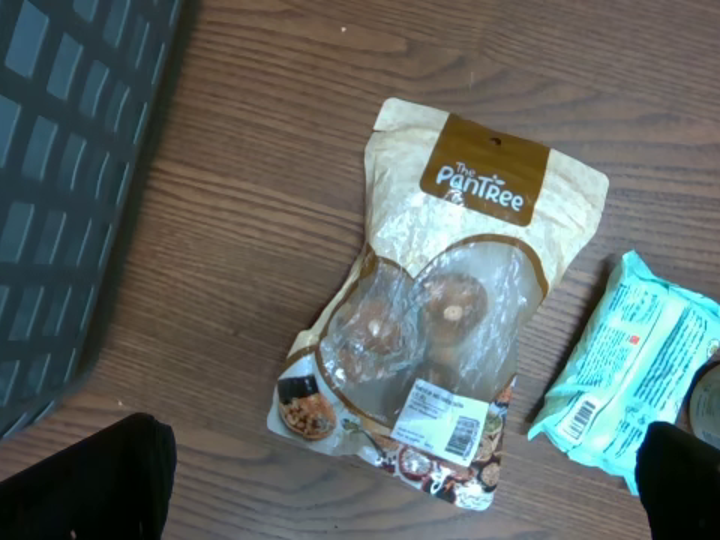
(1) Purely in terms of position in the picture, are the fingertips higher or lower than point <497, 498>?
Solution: higher
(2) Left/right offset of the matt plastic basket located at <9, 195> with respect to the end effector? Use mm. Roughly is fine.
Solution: left by 153 millimeters
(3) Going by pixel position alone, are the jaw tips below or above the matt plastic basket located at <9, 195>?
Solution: below
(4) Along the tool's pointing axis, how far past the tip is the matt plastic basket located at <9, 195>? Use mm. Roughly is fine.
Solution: 111 millimeters
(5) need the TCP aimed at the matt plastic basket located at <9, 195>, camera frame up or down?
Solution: up
